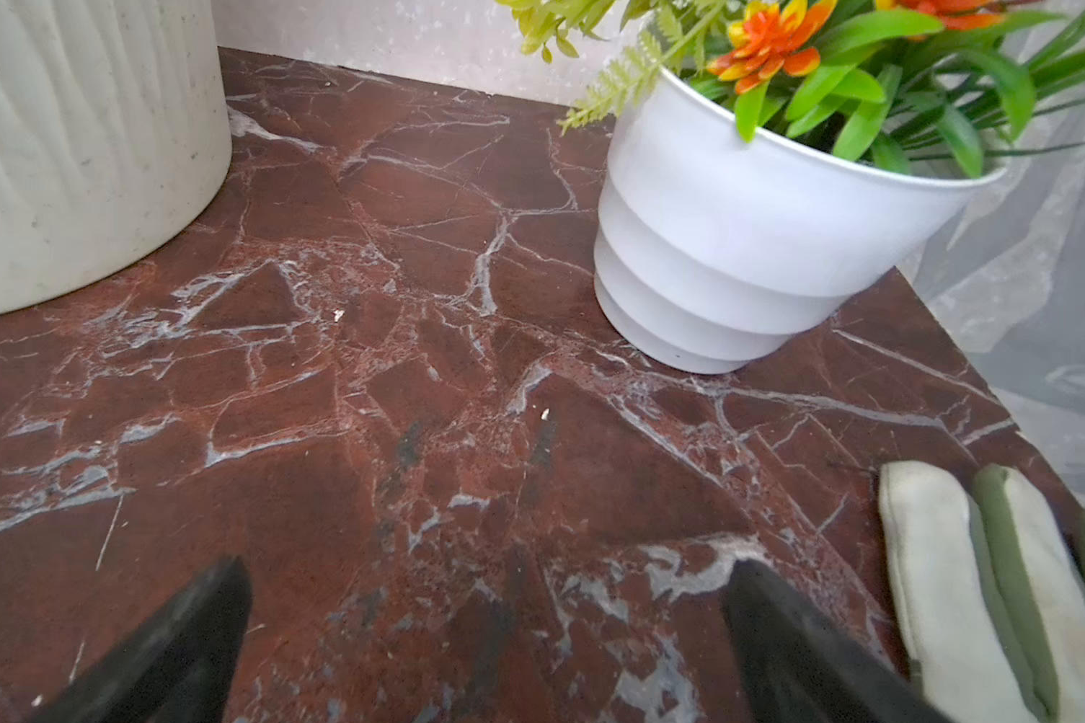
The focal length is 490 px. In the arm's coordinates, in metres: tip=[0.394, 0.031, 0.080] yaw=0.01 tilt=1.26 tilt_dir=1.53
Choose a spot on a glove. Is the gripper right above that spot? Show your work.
Glove: pixel (1005, 601)
Where the gripper would land: (440, 668)
Error right in the picture ≈ 0.194 m
Error up in the picture ≈ 0.018 m
Picture right, in the arm's axes = (cos(yaw), sin(yaw)) = (cos(0.01), sin(0.01)) = (1.000, 0.010)
Picture up, in the arm's axes = (-sin(yaw), cos(yaw)) = (-0.010, 1.000)
Move = error right × picture right + error up × picture up = 0.194 × (1.000, 0.010) + 0.018 × (-0.010, 1.000) = (0.194, 0.020) m
Goal = tip + move = (0.394, 0.031) + (0.194, 0.020) = (0.588, 0.051) m
Length of the move = √(0.194² + 0.020²) = 0.195 m
Lined up (within 0.02 m)? 0.195 ≥ 0.02, so no
